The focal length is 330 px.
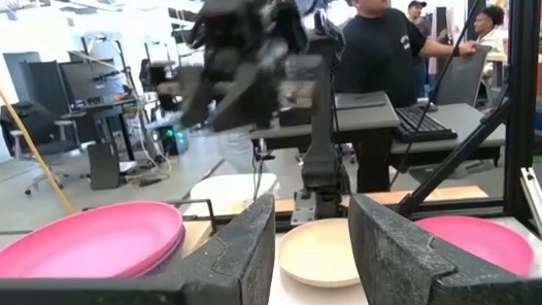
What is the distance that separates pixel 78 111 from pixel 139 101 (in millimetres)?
646

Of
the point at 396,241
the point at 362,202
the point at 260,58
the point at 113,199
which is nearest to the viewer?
the point at 396,241

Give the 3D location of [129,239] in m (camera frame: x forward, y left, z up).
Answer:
(0.404, 0.170, -0.105)

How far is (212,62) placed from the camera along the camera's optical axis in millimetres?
345

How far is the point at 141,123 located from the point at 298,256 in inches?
147.85

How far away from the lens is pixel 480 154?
0.886 meters

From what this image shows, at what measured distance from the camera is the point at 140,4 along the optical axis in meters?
4.601

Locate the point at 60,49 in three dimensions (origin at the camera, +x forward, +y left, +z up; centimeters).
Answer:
(465.6, 288.6, 140.4)

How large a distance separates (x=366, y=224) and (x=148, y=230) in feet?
1.228

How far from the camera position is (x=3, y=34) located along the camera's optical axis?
4529mm

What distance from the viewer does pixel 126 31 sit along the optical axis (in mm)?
4636

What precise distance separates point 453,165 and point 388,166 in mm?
342

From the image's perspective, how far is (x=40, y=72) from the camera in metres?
3.756

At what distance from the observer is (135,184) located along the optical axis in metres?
3.643

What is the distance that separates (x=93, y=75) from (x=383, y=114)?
345.7 centimetres

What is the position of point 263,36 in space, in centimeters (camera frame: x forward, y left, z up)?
(34.1, 0.8, 11.8)

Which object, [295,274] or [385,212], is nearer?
[385,212]

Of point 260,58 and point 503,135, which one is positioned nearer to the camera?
point 260,58

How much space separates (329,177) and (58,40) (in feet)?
17.233

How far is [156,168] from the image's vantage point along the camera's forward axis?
3985 millimetres

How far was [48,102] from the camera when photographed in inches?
145.74

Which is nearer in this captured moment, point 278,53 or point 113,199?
point 278,53

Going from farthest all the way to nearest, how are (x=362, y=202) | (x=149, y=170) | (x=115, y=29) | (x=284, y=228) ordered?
(x=115, y=29) → (x=149, y=170) → (x=284, y=228) → (x=362, y=202)
